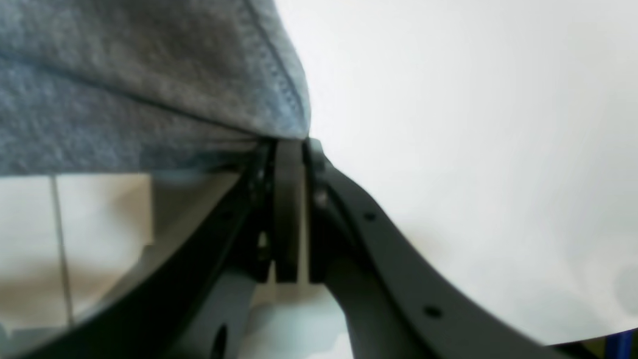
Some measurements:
- need distance pixel (304, 299) to pixel (477, 113)
Give it in centimetres. A rough figure will do.
- 11cm
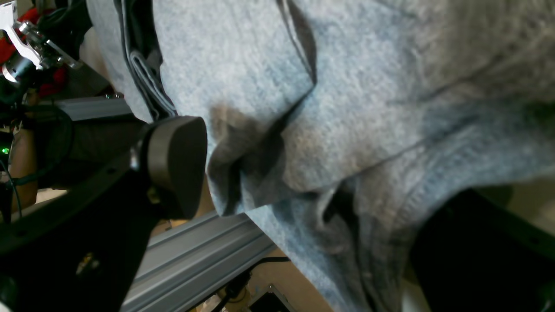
- need distance pixel (332, 38) to pixel (403, 42)
Give it in centimetres. A rough figure will do.
- 3cm
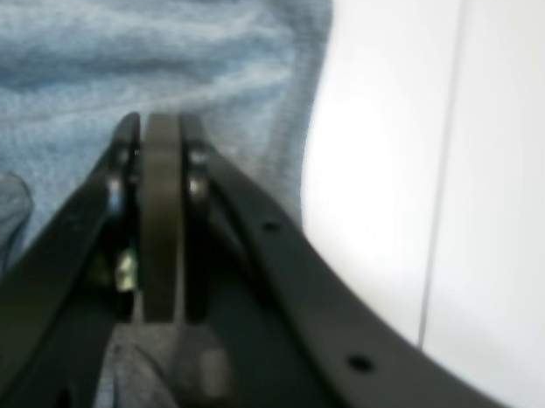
- need distance pixel (386, 259) to pixel (455, 128)
Give it in centimetres. A rough figure will do.
- 6cm
